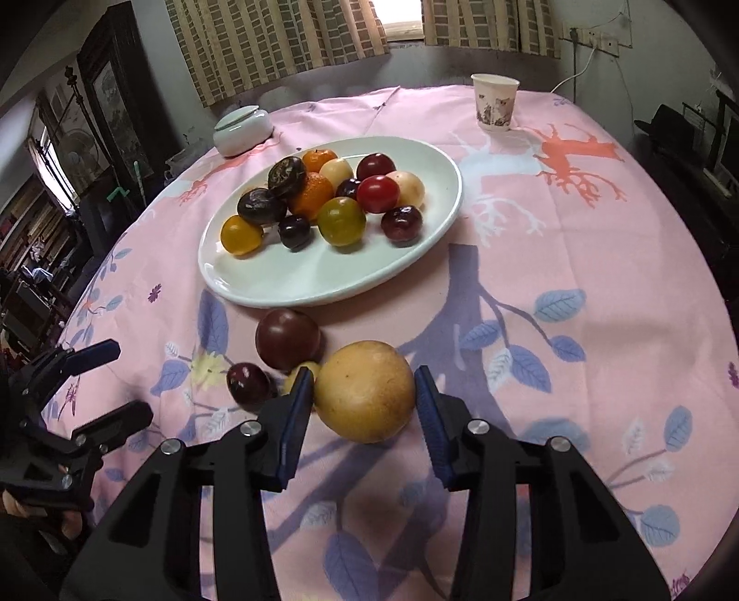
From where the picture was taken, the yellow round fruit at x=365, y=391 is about 101 millimetres away.
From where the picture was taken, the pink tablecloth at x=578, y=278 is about 162 millimetres away.
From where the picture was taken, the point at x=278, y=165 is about 226 millimetres away.
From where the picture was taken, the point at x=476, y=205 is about 235 millimetres away.
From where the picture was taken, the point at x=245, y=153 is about 495 millimetres away.
